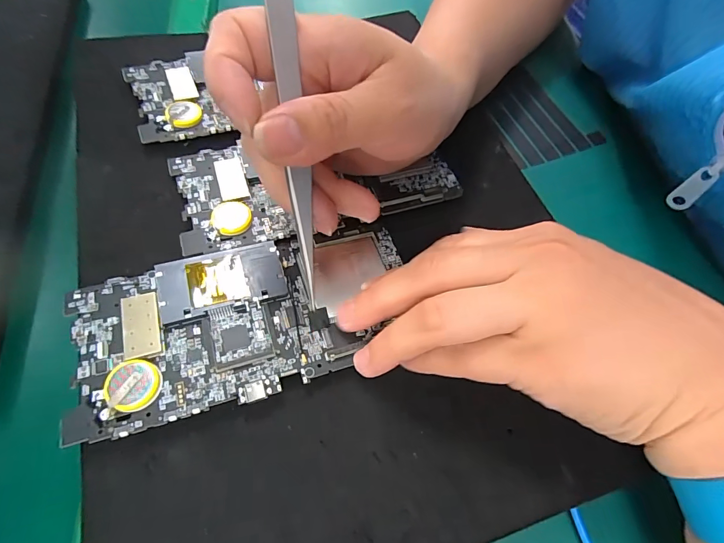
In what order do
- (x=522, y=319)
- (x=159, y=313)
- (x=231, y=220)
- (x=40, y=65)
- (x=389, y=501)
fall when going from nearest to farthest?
(x=522, y=319), (x=389, y=501), (x=159, y=313), (x=231, y=220), (x=40, y=65)

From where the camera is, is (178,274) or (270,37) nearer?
(270,37)

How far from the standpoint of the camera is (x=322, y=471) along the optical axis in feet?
0.523

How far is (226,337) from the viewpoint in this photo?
17.6 centimetres

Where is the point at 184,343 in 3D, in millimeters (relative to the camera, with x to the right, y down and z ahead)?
(-78, 31, 172)

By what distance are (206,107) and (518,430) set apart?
246mm

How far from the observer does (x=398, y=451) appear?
0.537 ft

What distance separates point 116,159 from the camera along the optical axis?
0.730 ft

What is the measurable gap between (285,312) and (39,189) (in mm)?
162

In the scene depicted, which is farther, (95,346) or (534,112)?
(534,112)

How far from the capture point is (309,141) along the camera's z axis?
5.69 inches

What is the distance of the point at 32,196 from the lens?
0.218 meters

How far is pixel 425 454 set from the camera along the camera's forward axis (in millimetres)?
163

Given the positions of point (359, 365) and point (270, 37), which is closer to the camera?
point (270, 37)

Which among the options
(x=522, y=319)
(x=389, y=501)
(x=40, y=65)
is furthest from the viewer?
(x=40, y=65)

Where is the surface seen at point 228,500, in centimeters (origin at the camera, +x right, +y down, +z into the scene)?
(-5.3, 9.0, 15.4)

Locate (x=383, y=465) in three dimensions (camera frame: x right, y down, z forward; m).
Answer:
(0.009, 0.080, 0.160)

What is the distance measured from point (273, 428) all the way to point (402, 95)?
0.484ft

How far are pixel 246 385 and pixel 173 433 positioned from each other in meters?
0.034

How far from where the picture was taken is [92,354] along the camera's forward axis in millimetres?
164

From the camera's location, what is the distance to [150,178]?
0.220m

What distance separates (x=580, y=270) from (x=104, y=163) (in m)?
0.244

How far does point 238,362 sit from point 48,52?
273 millimetres
